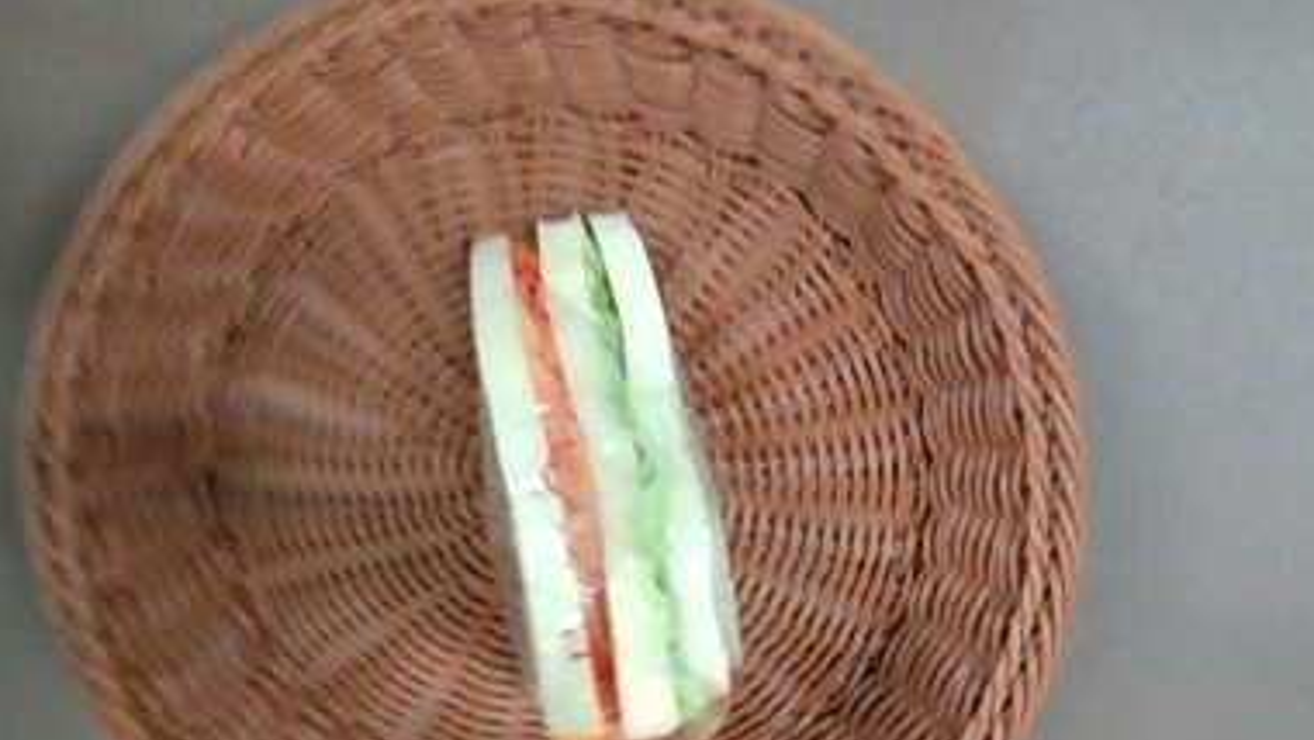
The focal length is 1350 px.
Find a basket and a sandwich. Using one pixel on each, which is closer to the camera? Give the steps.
Basket: at (243, 644), depth: about 41.9 cm
Sandwich: at (596, 485), depth: about 32.4 cm
Compare the depths: 32.4 < 41.9
Closer: sandwich
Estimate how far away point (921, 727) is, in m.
0.389
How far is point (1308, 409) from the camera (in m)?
0.407
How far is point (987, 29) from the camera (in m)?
0.389
